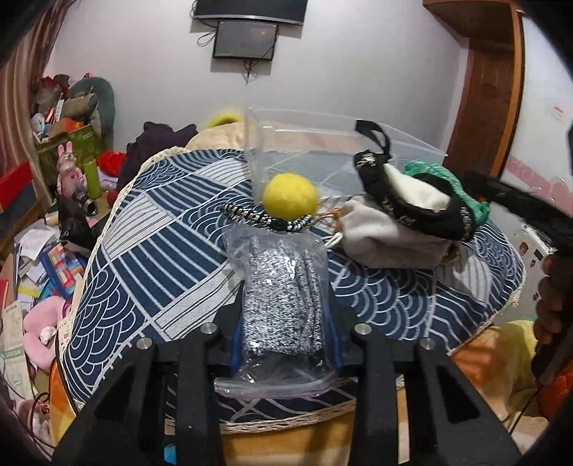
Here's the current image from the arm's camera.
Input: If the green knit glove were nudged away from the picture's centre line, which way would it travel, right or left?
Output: Right
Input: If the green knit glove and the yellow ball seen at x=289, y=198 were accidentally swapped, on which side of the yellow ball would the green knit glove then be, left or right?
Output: Left
